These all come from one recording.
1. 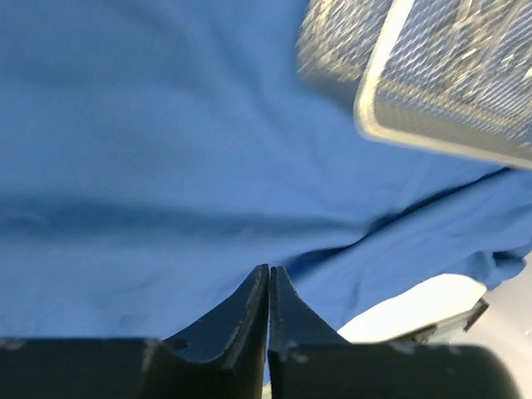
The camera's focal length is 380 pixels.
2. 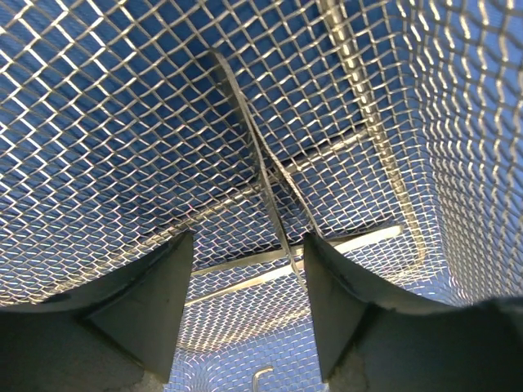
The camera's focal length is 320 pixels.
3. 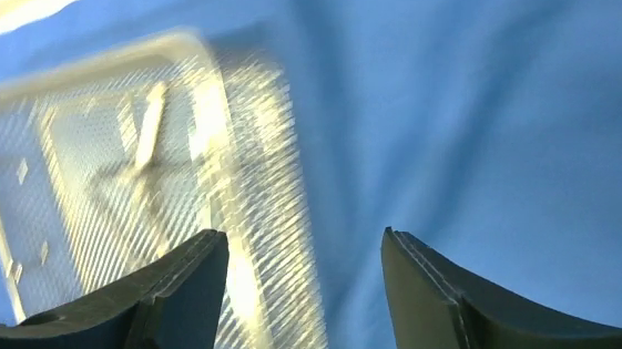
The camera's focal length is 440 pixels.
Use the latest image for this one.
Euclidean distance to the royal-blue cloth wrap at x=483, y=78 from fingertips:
124 mm.
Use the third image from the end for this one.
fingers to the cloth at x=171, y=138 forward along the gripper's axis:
86 mm.
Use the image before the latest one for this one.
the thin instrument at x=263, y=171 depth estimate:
123 mm.
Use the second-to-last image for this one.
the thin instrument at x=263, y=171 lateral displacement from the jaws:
Right 6 mm.
